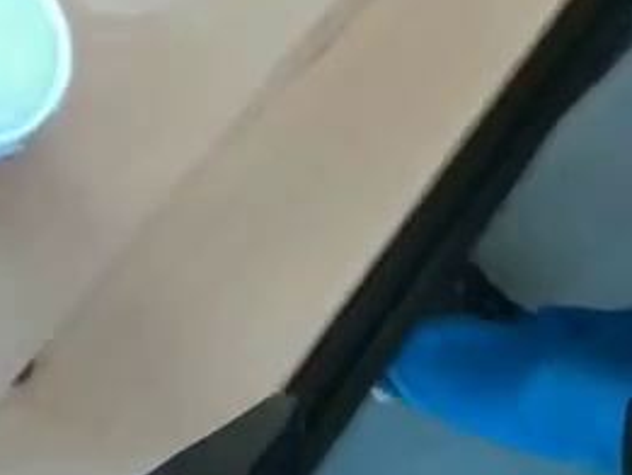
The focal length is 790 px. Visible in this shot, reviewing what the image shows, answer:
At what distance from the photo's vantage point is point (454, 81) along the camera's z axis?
0.221 meters

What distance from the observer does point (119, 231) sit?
184 millimetres

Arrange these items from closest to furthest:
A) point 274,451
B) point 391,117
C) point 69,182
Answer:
point 274,451, point 69,182, point 391,117

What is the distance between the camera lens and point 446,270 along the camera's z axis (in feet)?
0.739

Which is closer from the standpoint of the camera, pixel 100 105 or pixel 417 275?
pixel 100 105

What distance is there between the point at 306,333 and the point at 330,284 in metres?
0.014

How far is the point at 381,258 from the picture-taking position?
0.703ft

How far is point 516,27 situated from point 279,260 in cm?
10.0

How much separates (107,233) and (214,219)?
2.5cm

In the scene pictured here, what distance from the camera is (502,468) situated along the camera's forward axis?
4.009 feet

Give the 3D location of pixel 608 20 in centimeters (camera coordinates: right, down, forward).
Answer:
(9.1, -6.7, 24.0)

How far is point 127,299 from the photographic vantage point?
18.5 cm

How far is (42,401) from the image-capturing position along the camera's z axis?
178mm

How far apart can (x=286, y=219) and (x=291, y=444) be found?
0.368ft

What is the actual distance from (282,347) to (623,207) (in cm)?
125.7

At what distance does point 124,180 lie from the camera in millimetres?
184

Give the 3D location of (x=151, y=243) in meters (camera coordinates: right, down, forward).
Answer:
(-0.037, 0.002, 0.187)

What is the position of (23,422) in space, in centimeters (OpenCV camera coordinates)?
(-6.4, 4.1, 17.7)

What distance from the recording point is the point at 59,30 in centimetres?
11.2

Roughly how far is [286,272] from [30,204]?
62 mm

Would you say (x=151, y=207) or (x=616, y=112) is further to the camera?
(x=616, y=112)

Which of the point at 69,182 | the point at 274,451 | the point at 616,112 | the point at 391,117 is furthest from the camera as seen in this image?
the point at 616,112

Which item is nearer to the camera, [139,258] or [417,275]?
[139,258]
